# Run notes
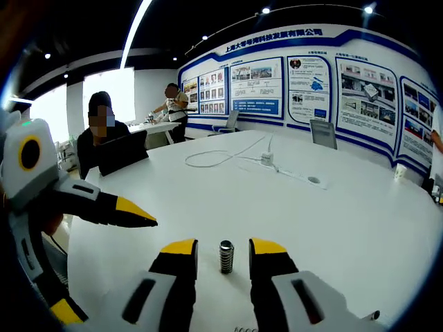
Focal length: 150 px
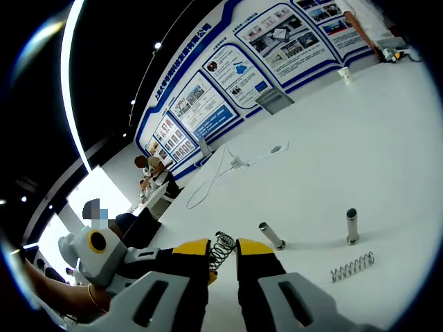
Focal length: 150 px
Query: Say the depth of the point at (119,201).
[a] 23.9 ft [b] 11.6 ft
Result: [b]
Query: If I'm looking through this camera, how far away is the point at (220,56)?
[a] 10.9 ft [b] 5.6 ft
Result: [b]
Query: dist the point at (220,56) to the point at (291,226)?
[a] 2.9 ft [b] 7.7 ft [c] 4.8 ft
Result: [b]
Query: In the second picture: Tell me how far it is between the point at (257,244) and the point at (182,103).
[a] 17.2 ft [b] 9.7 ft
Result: [b]
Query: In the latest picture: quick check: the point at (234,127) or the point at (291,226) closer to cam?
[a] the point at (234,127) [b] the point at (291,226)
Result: [b]
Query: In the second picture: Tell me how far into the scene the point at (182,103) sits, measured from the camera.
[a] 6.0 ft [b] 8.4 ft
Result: [b]
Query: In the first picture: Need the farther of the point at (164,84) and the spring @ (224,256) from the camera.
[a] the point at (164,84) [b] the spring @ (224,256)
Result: [a]
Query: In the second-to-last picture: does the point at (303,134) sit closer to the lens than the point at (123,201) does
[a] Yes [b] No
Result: [b]
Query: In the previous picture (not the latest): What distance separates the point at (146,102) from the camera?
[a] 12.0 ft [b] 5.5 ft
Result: [a]
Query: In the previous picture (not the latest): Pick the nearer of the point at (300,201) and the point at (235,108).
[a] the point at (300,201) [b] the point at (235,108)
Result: [a]
